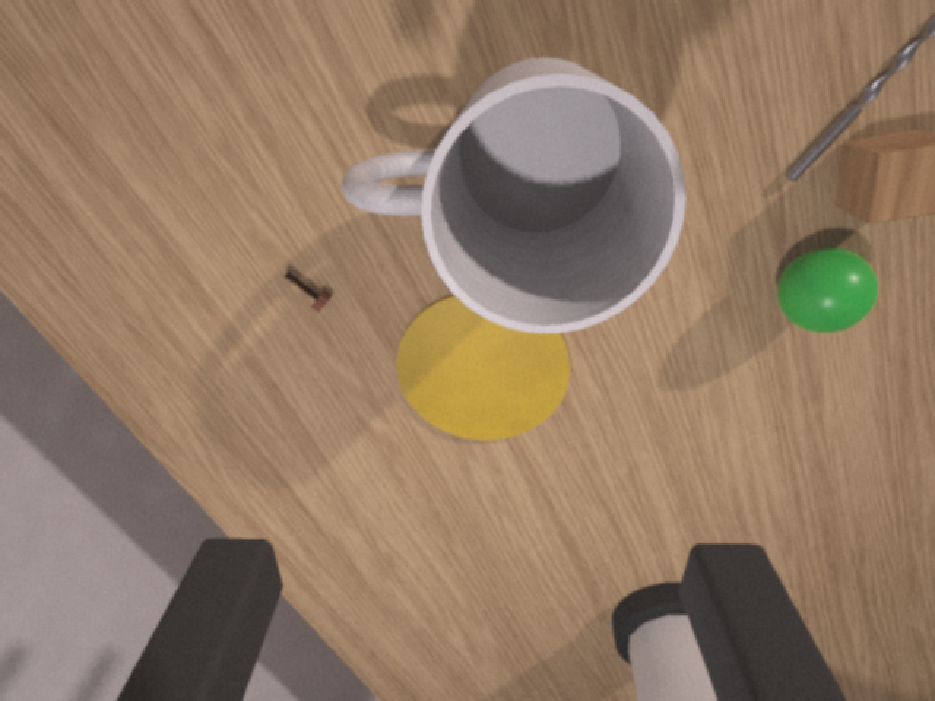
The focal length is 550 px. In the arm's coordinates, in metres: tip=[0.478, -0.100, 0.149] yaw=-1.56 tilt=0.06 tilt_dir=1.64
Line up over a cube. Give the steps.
Cube: pixel (888, 177)
Going straight down, the gripper lands at: (504, 202)
Error right in the image ≈ 0.156 m
Error up in the image ≈ 0.019 m
Image right, in the arm's axes = (cos(yaw), sin(yaw)) = (cos(-1.56), sin(-1.56)) = (0.011, -1.000)
Image up, in the arm's axes = (-sin(yaw), cos(yaw)) = (1.000, 0.011)
Move = error right * image right + error up * image up = 0.156 * (0.011, -1.000) + 0.019 * (1.000, 0.011) = (0.021, -0.156) m
Target = tip + move = (0.478, -0.100) + (0.021, -0.156) = (0.499, -0.256) m
Distance to move = sqrt(0.021^2 + (-0.156)^2) = 0.157 m
Lined up before the move (within 0.02 m)? 0.157 >= 0.02, so no
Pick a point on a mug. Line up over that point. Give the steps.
Mug: pixel (541, 197)
Going straight down, the gripper lands at: (504, 202)
Error right in the image ≈ 0.017 m
Error up in the image ≈ 0.002 m
Image right, in the arm's axes = (cos(yaw), sin(yaw)) = (cos(-1.56), sin(-1.56)) = (0.011, -1.000)
Image up, in the arm's axes = (-sin(yaw), cos(yaw)) = (1.000, 0.011)
Move = error right * image right + error up * image up = 0.017 * (0.011, -1.000) + 0.002 * (1.000, 0.011) = (0.002, -0.017) m
Target = tip + move = (0.478, -0.100) + (0.002, -0.017) = (0.480, -0.117) m
Distance to move = sqrt(0.002^2 + (-0.017)^2) = 0.017 m
Lined up before the move (within 0.02 m)? 0.017 < 0.02, so yes
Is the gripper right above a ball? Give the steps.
Ball: pixel (827, 289)
Going straight down, the gripper lands at: (504, 202)
Error right in the image ≈ 0.144 m
Error up in the image ≈ -0.029 m
Image right, in the arm's axes = (cos(yaw), sin(yaw)) = (cos(-1.56), sin(-1.56)) = (0.011, -1.000)
Image up, in the arm's axes = (-sin(yaw), cos(yaw)) = (1.000, 0.011)
Move = error right * image right + error up * image up = 0.144 * (0.011, -1.000) + (-0.029) * (1.000, 0.011) = (-0.027, -0.144) m
Target = tip + move = (0.478, -0.100) + (-0.027, -0.144) = (0.451, -0.244) m
Distance to move = sqrt((-0.027)^2 + (-0.144)^2) = 0.147 m
Lined up (within 0.02 m)? 0.147 >= 0.02, so no
